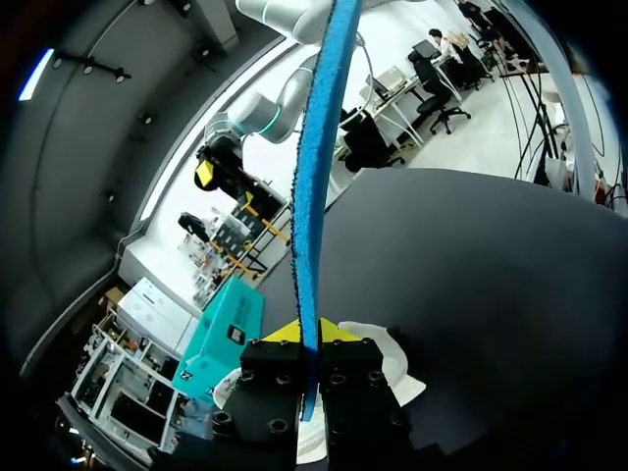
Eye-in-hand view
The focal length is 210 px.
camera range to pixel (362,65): 2.47 metres
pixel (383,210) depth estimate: 0.52 metres
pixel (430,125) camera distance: 2.57 metres
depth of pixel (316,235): 0.06 metres
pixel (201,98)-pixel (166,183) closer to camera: Pixel (201,98)
